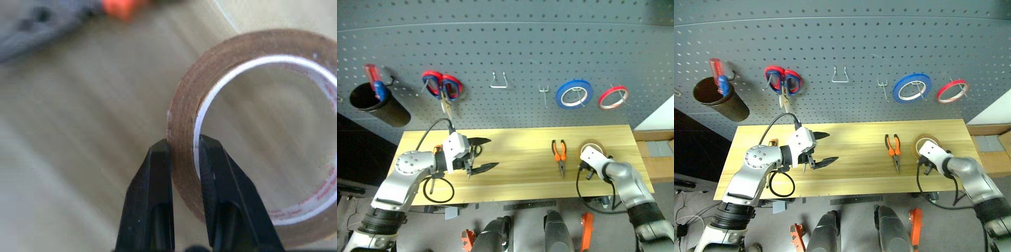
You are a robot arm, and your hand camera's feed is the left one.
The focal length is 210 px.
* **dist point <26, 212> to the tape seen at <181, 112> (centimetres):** 10
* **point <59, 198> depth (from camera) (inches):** 4
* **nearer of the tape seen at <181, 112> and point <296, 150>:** tape seen at <181, 112>
